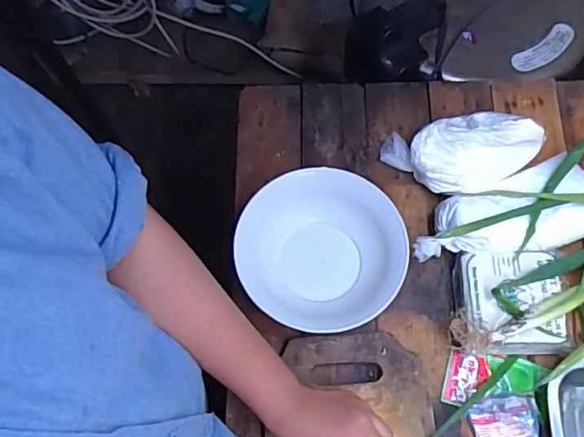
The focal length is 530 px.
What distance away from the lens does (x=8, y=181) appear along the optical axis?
0.894 ft

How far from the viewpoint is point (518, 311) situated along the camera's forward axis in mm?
562

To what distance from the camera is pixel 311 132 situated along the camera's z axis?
0.718 m

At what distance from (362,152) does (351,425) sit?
360 mm

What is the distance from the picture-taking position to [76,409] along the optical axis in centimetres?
27.8

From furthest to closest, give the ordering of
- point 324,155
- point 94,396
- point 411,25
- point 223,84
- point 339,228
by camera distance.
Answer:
point 223,84
point 411,25
point 324,155
point 339,228
point 94,396

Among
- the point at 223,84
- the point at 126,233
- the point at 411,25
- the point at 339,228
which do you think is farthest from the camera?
the point at 223,84

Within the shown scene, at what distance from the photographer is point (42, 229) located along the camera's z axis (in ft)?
1.014

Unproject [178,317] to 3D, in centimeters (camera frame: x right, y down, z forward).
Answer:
(-10.0, 8.8, 47.4)

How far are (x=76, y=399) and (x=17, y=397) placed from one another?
0.037 m

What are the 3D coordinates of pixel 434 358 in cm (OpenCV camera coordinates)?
(16.4, 16.1, 59.7)

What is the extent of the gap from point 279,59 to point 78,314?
4.218ft

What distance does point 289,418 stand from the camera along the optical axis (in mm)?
491

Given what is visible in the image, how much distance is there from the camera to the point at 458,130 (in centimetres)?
64.0

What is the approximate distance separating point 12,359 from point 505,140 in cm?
54.5

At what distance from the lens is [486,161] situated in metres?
0.640

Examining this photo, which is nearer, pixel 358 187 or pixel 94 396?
pixel 94 396

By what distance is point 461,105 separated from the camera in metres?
0.716

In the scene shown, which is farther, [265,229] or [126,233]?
[265,229]

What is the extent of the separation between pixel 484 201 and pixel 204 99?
1188 mm

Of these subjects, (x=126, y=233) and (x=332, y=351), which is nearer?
(x=126, y=233)

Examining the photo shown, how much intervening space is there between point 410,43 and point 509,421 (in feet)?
1.829

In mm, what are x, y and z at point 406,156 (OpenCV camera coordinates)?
(146, -79, 676)
